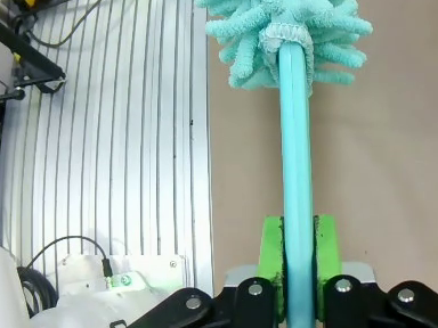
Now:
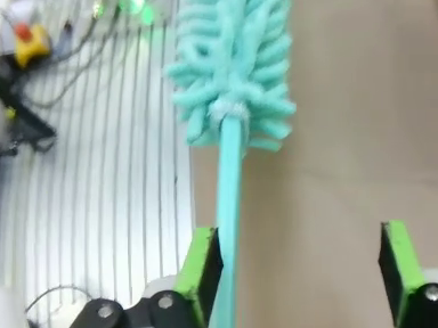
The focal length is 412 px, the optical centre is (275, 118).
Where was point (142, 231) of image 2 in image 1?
[154, 178]
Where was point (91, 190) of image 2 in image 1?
[101, 135]
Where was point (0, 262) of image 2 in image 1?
[7, 211]
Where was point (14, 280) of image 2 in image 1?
[21, 230]
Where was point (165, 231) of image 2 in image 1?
[179, 178]
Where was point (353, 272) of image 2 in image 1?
[381, 230]
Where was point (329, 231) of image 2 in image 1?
[357, 184]
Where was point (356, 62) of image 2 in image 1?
[390, 0]
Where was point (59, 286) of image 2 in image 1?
[67, 236]
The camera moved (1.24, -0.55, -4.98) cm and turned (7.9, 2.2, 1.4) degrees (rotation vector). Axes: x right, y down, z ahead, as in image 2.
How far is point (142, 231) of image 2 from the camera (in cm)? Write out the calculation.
Match in image 1: (154, 178)
Lens distortion: too large to triangulate
Depth ≈ 68.3 cm
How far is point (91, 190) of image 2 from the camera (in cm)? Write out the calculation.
Match in image 1: (101, 135)
Lens distortion: too large to triangulate
Depth ≈ 72.4 cm
